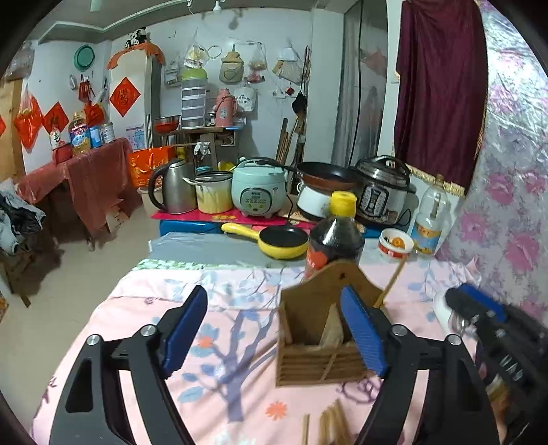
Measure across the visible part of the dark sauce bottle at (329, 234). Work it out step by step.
Real size ≈ 7.2 cm
Opposite edges: (309, 232), (364, 238)
Size in pixels = √((364 - 309)² + (238 - 232)²) = 55 px
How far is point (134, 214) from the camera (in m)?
1.778
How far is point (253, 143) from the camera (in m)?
2.132
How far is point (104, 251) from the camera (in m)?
1.263
